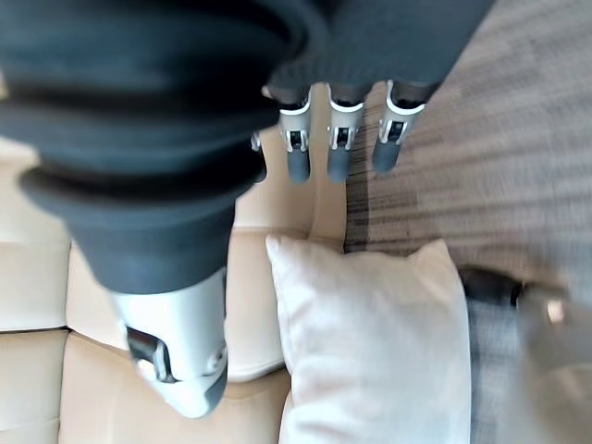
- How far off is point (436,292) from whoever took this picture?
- 47.2 cm
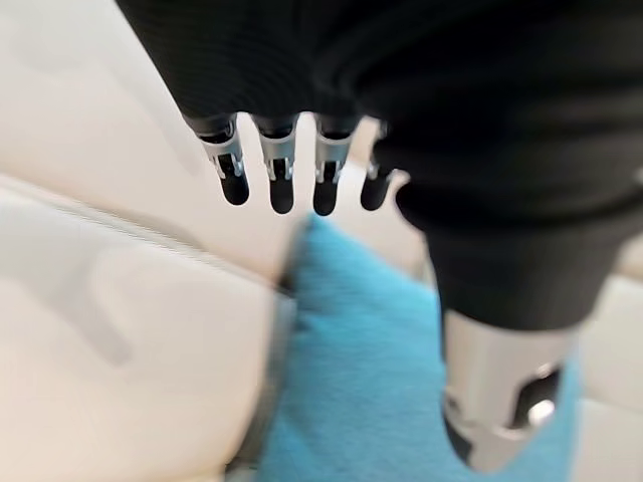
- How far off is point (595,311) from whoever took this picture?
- 5.5 cm
